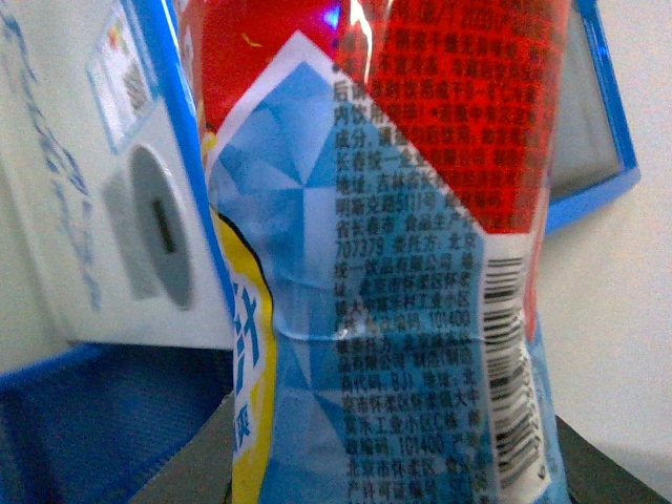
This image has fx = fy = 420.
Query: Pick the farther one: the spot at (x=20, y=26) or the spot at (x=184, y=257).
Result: The spot at (x=20, y=26).
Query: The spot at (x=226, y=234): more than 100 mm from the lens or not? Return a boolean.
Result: False
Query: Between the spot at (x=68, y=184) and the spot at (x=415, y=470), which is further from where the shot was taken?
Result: The spot at (x=68, y=184).
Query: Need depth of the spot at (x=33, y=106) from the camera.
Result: ~448 mm.
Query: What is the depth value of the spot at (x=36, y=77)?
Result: ~421 mm.
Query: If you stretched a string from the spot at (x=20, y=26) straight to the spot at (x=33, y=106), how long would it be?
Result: ~76 mm.
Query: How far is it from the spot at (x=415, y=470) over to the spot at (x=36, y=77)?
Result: ~527 mm.
